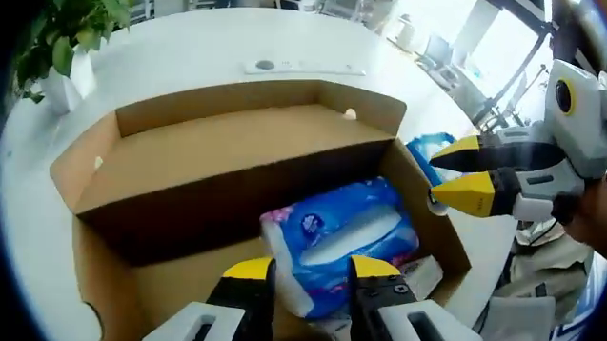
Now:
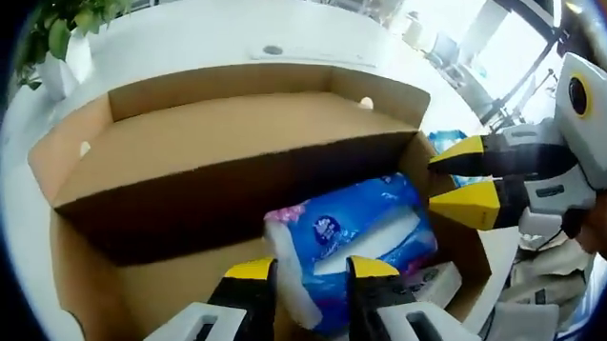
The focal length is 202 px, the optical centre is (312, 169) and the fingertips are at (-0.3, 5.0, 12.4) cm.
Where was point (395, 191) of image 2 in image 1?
[377, 193]
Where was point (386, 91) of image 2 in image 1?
[367, 103]
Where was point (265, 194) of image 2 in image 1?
[259, 199]
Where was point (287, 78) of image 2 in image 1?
[278, 93]
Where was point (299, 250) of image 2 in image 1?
[290, 245]
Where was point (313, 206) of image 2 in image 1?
[301, 207]
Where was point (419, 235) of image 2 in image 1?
[400, 232]
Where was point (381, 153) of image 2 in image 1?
[363, 160]
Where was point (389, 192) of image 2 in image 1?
[372, 194]
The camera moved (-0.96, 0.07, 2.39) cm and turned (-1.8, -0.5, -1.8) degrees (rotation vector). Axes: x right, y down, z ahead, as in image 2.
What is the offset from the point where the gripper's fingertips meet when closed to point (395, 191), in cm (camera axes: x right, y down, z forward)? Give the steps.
Match in image 1: (377, 193)
Lens distortion: too large to triangulate
Estimated depth ≈ 16.1 cm
Right of the camera ≈ 7.1 cm
Down from the camera ≈ 1.9 cm
Offset = (right, down, depth) - fingertips = (7.1, 1.9, 16.1) - (-0.3, 5.0, 12.4) = (7.4, -3.1, 3.7) cm
Between the fingers? no
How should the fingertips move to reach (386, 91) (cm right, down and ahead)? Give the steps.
Match in image 1: (367, 103)
Lens distortion: too large to triangulate
Estimated depth ≈ 19.2 cm
Right of the camera ≈ 7.8 cm
Down from the camera ≈ -8.3 cm
Offset = (right, down, depth) - fingertips = (7.8, -8.3, 19.2) - (-0.3, 5.0, 12.4) = (8.1, -13.3, 6.8) cm
Between the fingers? no
